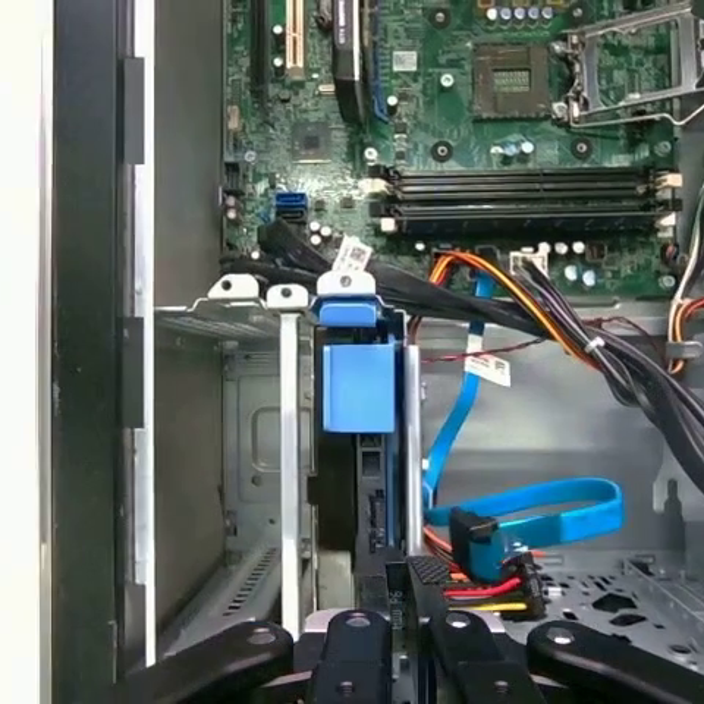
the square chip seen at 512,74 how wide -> about 3.9 cm
